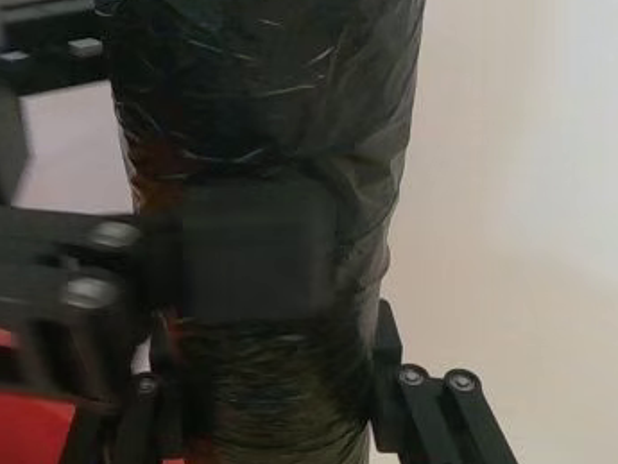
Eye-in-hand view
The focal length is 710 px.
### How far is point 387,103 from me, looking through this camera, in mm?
103 mm

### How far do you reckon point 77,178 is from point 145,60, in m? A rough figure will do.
0.20 m

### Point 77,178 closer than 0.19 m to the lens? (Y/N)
N

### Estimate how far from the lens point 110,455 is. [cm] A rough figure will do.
13 cm

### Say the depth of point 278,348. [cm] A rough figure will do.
13 cm

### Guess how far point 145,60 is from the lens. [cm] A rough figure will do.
9 cm

